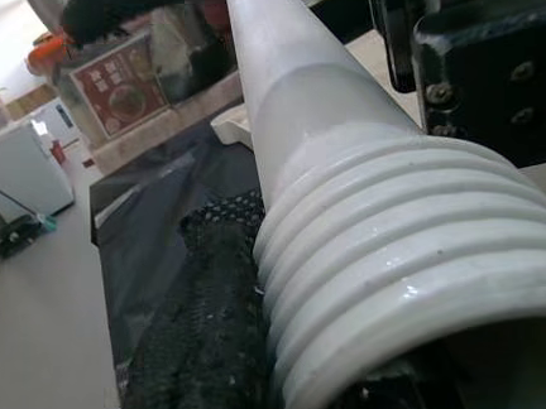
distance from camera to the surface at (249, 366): 0.061 m
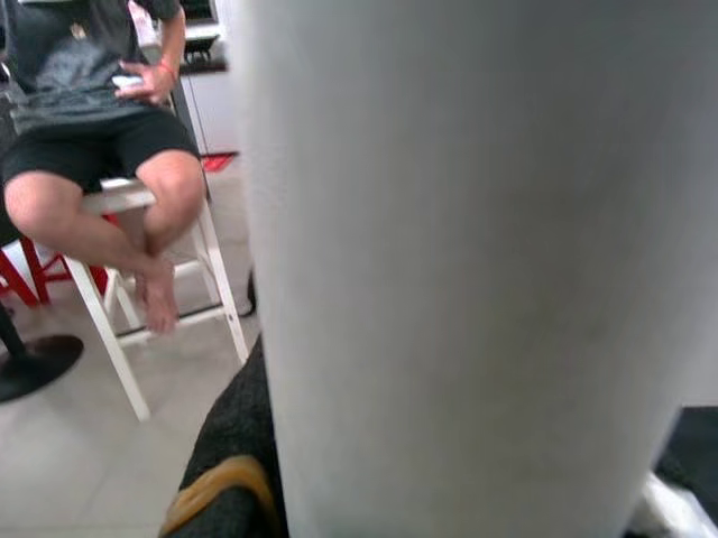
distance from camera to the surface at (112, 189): 1.052 m
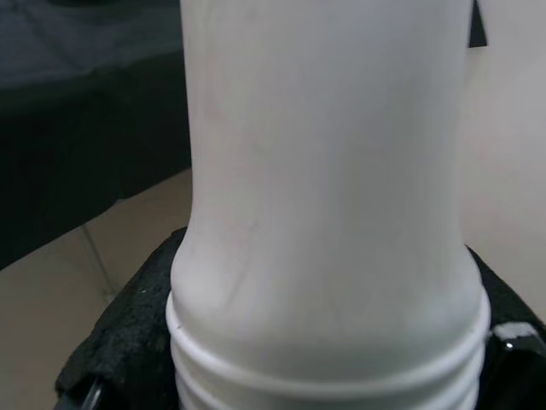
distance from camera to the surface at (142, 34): 0.257 m
